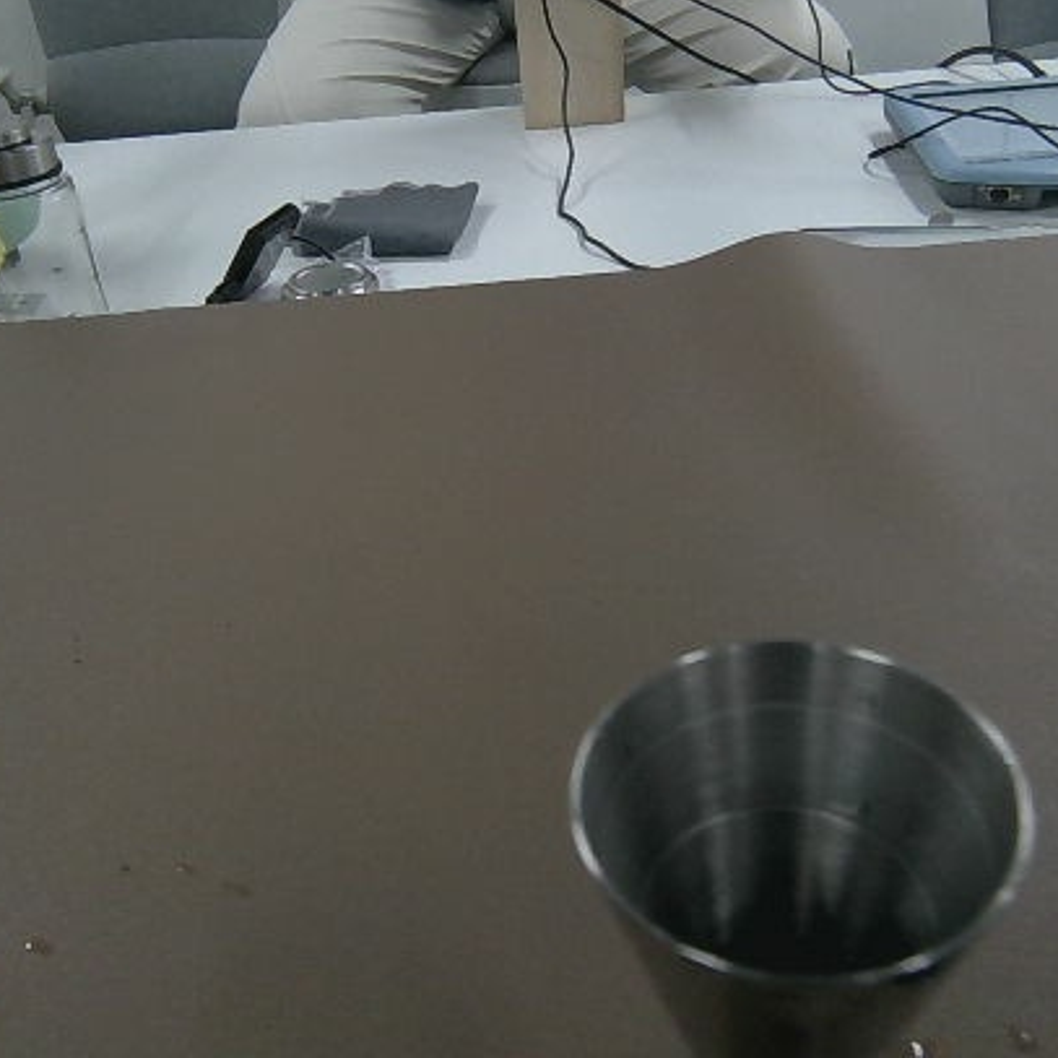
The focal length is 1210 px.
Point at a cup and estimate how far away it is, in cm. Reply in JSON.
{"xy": [801, 825], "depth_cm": 15.4}
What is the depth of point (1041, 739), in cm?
28.4
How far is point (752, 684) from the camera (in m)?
0.15
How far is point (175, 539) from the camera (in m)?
0.38
